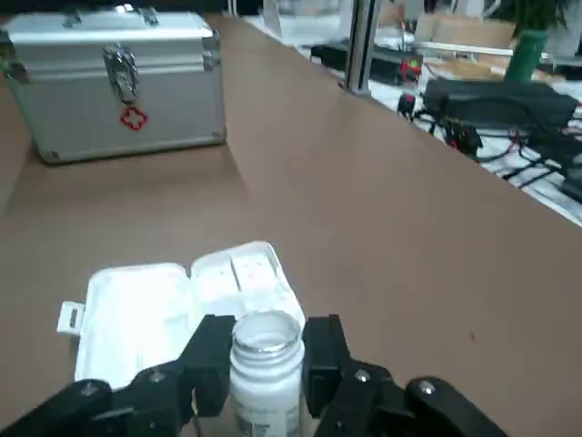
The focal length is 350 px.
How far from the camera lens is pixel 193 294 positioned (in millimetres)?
286

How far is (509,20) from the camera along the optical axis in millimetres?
2816

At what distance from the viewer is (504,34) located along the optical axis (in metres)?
1.134

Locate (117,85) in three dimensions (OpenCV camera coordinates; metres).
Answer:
(-0.217, -0.169, 0.430)

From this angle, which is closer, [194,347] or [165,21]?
[194,347]

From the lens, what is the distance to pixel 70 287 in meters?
0.305

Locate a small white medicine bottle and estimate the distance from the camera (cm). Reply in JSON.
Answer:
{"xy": [265, 368], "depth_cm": 11.7}

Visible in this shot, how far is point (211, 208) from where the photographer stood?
1.339 feet

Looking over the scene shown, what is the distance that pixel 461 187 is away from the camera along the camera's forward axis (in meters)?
0.466

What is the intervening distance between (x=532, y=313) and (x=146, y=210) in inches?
15.60

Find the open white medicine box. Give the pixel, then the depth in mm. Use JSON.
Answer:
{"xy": [176, 297], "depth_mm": 284}

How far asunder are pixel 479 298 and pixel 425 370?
100 mm

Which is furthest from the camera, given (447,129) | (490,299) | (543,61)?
(543,61)

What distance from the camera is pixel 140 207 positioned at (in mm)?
404

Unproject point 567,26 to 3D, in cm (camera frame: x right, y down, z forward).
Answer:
(226.6, -161.5, 289.6)

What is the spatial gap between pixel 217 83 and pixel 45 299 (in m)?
0.330

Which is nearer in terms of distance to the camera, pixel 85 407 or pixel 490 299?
pixel 85 407

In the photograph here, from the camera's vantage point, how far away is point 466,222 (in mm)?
403

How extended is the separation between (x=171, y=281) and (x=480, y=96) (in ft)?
1.942
